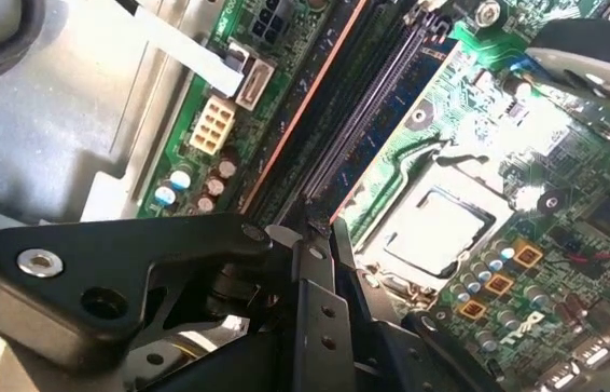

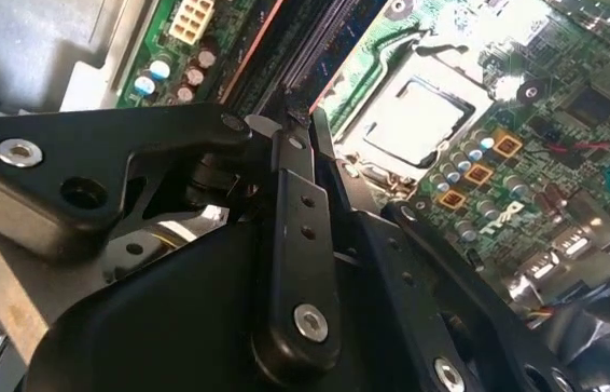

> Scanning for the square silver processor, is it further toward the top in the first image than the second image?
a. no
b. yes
a. no
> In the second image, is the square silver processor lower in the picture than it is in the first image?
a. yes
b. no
b. no
